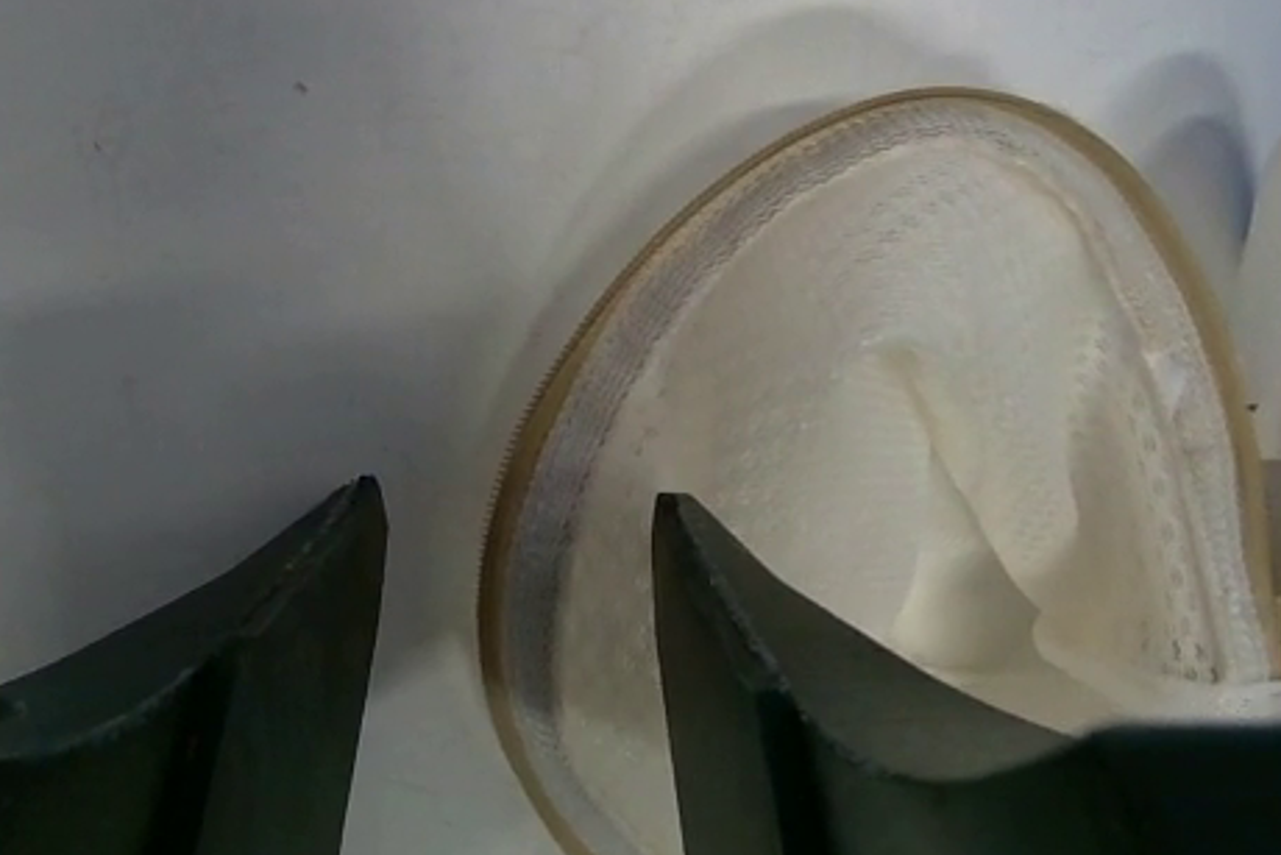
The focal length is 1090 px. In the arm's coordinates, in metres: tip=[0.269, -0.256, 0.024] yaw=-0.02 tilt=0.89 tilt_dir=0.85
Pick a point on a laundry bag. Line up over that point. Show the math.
Laundry bag: pixel (920, 430)
Going straight down, the gripper lands at: (458, 483)
Error right in the picture ≈ 0.091 m
Error up in the picture ≈ -0.004 m
Picture right, in the arm's axes = (cos(yaw), sin(yaw)) = (cos(-0.02), sin(-0.02)) = (1.000, -0.020)
Picture up, in the arm's axes = (-sin(yaw), cos(yaw)) = (0.020, 1.000)
Move = error right * picture right + error up * picture up = 0.091 * (1.000, -0.020) + (-0.004) * (0.020, 1.000) = (0.091, -0.006) m
Goal = tip + move = (0.269, -0.256) + (0.091, -0.006) = (0.360, -0.262) m
Length of the move = sqrt(0.091^2 + (-0.006)^2) = 0.091 m
Lined up before moving (within 0.02 m)? 0.091 >= 0.02, so no
